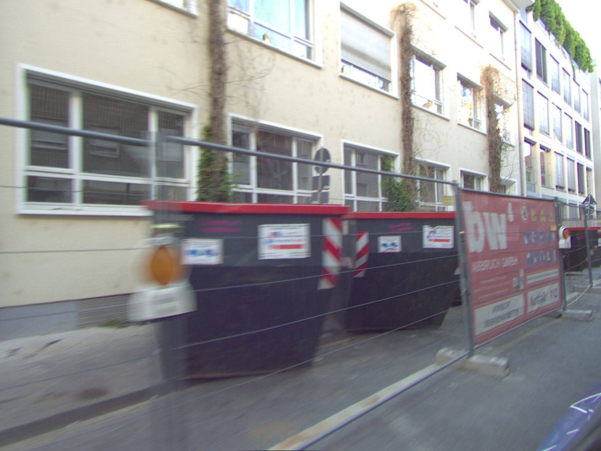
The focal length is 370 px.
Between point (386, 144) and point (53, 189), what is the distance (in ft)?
38.1

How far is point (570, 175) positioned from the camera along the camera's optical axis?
88.1ft

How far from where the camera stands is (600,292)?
8769mm

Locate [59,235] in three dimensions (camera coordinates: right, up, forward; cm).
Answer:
(-374, -15, 562)

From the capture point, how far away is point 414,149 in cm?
1288

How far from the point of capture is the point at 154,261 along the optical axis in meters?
3.06

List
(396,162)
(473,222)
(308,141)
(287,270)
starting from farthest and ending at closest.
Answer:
(396,162) → (308,141) → (287,270) → (473,222)

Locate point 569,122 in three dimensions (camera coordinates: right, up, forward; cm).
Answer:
(1929, 710, 2771)

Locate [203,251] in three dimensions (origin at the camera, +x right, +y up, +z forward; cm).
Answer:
(-85, -21, 320)

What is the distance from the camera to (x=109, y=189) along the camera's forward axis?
1176 cm

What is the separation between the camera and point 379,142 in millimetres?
11547

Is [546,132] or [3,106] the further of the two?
[546,132]

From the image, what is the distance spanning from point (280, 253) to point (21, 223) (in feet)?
14.4

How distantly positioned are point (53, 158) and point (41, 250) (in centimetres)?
679

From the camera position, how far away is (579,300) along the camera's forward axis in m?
7.79

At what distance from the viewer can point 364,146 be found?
11.2 m

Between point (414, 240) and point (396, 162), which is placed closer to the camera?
point (414, 240)

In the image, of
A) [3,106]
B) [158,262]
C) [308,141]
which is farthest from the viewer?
[308,141]

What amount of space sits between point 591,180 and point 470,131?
24.7 metres

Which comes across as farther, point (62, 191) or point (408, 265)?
point (62, 191)

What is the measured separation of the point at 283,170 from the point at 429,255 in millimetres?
6809

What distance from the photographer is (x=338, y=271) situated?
20.0 feet

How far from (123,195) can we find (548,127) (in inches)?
989
